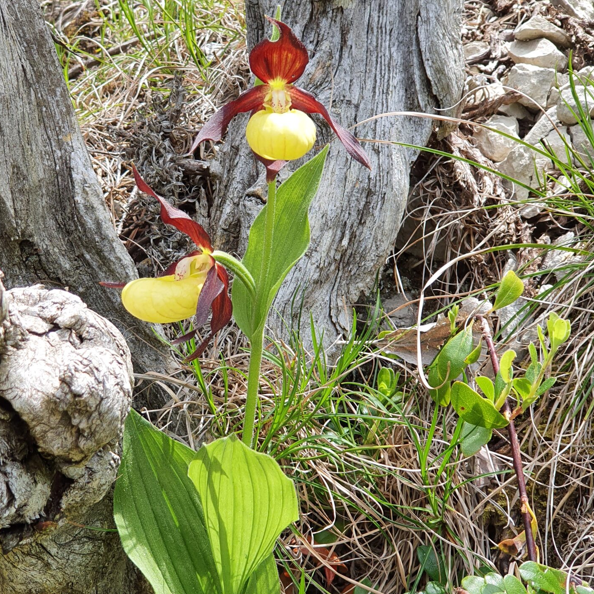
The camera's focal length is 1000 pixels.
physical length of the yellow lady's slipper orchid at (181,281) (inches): 3.2
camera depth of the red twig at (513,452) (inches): 18.3
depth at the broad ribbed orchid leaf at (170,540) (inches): 18.0
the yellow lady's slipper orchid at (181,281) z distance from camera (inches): 16.2
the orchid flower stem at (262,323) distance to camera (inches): 16.7
